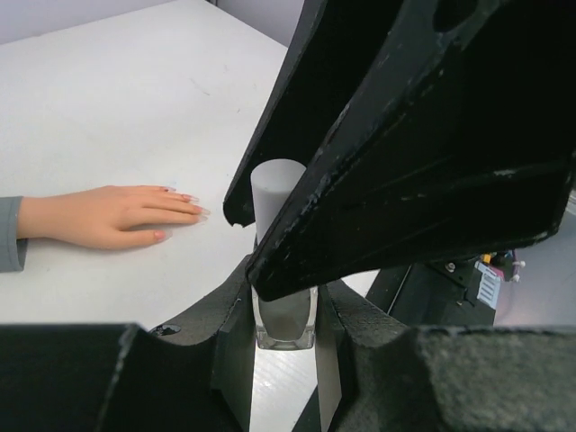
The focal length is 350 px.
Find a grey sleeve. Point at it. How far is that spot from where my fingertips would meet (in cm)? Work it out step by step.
Where the fingertips would meet: at (285, 262), depth ≈ 14.9 cm
Grey sleeve: at (16, 260), depth ≈ 35.4 cm
Ahead = object depth − fingertip depth = 35.4 − 14.9 = 20.5 cm
Right of the fingertips ≈ -27.5 cm
Down from the fingertips ≈ 2.3 cm
Total distance = √(ahead² + right² + down²) = √(20.5² + (-27.5)² + 2.3²) = 34.4 cm
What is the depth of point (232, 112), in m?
0.618
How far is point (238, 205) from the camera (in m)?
0.125
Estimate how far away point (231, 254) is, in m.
0.446
